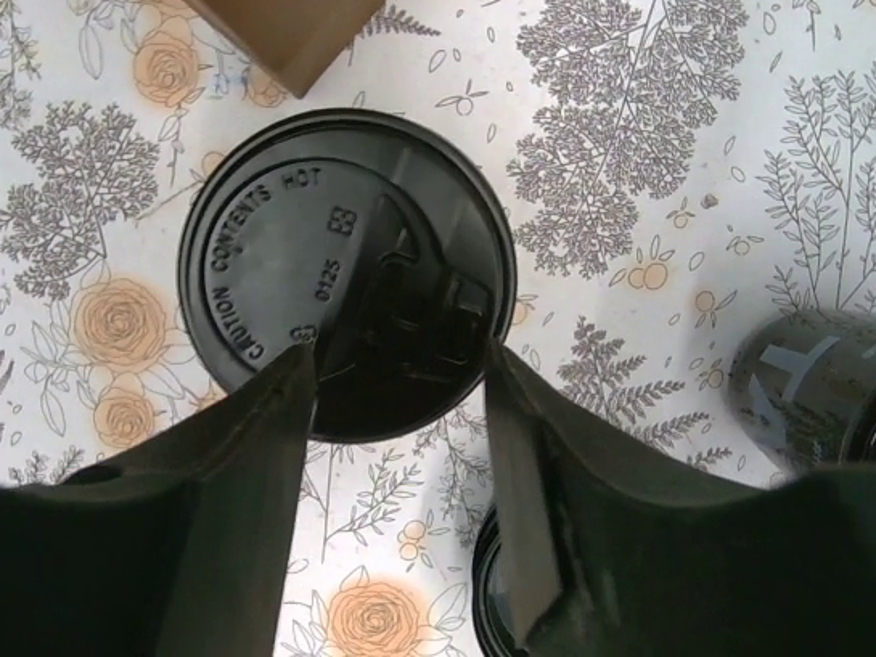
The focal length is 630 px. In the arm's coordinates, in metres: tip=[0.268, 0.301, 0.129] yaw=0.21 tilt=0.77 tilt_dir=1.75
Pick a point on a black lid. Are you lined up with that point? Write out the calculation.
Black lid: pixel (344, 232)
Going straight down, the gripper lands at: (397, 350)
Error right in the picture ≈ -0.013 m
Error up in the picture ≈ 0.030 m
Picture right, in the arm's axes = (cos(yaw), sin(yaw)) = (cos(0.21), sin(0.21)) = (0.978, 0.208)
Picture up, in the arm's axes = (-sin(yaw), cos(yaw)) = (-0.208, 0.978)
Move = error right × picture right + error up × picture up = -0.013 × (0.978, 0.208) + 0.030 × (-0.208, 0.978) = (-0.019, 0.027) m
New position = tip + move = (0.268, 0.301) + (-0.019, 0.027) = (0.249, 0.328) m
Length of the move = √((-0.019)² + 0.027²) = 0.033 m
Lined up (within 0.02 m)? 0.033 ≥ 0.02, so no
